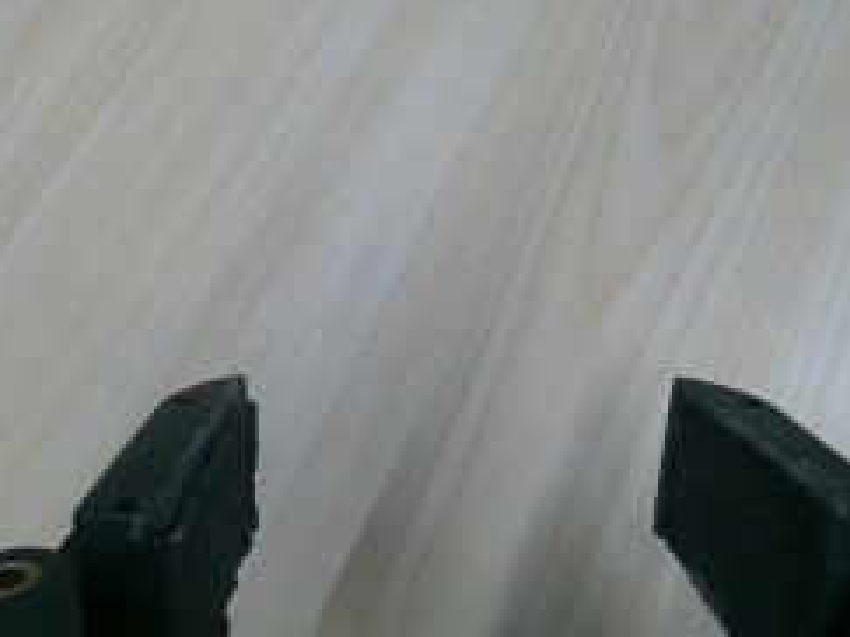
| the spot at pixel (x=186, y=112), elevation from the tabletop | 0.0 cm |
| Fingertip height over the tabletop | 2.0 cm |
